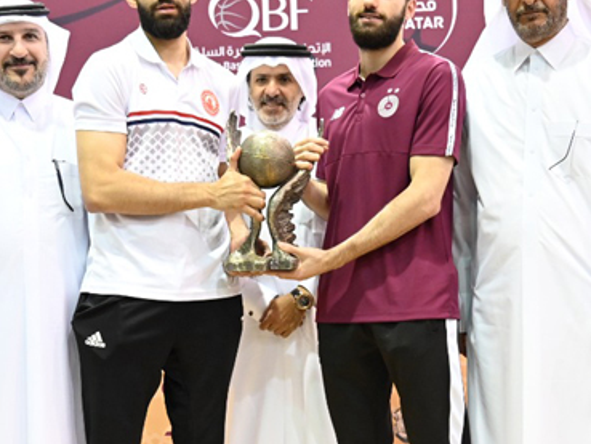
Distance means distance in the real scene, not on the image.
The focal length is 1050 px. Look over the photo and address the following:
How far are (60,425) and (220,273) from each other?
611 mm

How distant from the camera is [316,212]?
10.2ft

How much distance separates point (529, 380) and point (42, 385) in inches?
51.6

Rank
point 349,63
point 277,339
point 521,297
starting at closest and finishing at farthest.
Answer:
point 521,297
point 277,339
point 349,63

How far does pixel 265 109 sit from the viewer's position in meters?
3.25

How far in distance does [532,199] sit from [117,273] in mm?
1106

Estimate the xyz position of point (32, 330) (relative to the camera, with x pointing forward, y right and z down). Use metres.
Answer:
(2.85, -0.72, 0.30)

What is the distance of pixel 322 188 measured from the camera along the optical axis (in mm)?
2971

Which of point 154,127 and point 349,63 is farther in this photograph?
point 349,63

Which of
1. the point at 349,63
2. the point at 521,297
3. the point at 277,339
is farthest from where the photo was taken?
the point at 349,63

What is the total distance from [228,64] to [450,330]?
12.2 feet

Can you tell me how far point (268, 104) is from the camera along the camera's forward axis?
3248 millimetres

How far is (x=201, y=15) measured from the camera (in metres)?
6.29

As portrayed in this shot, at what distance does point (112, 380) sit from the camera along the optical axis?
2.75 meters

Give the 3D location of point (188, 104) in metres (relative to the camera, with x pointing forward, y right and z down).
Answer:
(2.88, -0.29, -0.32)

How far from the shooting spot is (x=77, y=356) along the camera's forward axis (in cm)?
293

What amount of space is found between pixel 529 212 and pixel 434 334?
0.40 metres

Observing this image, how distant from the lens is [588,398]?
2726mm

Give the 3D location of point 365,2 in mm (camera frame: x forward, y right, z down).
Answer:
(2855, 190, -589)

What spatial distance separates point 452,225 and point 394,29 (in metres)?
0.56

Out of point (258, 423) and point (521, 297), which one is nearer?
point (521, 297)

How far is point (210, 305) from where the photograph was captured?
2.84 m
